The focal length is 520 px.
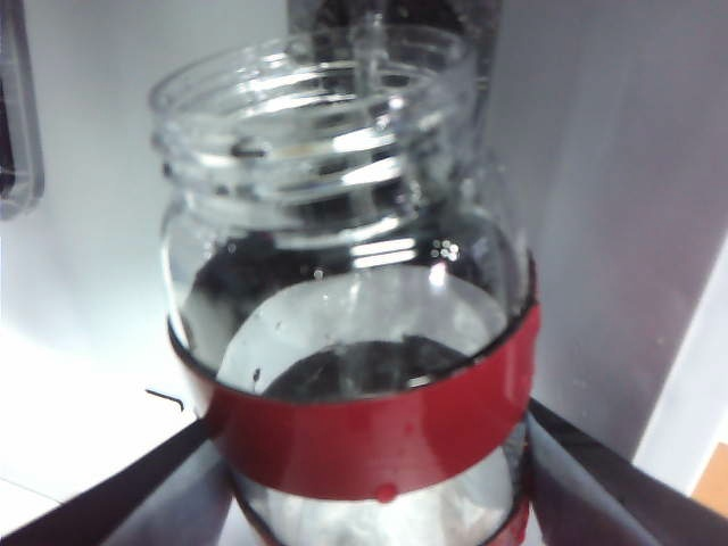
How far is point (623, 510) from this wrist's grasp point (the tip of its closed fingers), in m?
0.052

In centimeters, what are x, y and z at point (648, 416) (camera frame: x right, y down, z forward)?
(4.0, 2.1, 7.5)

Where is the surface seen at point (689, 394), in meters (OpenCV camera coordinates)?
(0.043, 0.016, 0.070)

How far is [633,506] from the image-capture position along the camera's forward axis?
0.064m

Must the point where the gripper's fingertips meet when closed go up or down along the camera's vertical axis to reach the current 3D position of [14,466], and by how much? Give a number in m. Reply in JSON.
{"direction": "down", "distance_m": 0.037}

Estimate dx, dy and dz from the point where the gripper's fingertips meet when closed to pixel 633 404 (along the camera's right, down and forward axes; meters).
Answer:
(0.048, -0.017, -0.018)

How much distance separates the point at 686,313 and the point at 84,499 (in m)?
0.090

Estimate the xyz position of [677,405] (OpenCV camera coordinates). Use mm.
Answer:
(42, 18, 71)

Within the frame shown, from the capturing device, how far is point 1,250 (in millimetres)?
180

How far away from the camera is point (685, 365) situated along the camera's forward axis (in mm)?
68

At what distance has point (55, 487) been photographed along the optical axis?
0.624 feet

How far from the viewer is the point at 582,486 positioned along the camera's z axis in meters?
0.075

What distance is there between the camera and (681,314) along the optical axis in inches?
2.63

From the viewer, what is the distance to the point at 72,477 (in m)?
0.194

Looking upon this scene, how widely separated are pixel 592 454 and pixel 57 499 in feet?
0.628

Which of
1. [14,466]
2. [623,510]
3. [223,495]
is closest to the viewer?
[623,510]

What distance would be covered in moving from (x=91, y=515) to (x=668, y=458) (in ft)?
0.278

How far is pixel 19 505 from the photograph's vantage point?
0.183m

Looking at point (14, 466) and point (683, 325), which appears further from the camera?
point (14, 466)

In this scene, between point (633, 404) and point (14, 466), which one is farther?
point (14, 466)

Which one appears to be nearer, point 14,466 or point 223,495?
point 223,495

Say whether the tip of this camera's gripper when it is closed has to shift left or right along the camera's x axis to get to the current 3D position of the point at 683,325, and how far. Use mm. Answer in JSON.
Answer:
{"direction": "right", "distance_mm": 49}

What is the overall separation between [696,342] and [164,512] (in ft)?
0.257

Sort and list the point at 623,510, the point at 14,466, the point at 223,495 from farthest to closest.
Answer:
the point at 14,466, the point at 223,495, the point at 623,510

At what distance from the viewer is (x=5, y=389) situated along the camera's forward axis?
211 mm

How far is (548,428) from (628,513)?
19 mm
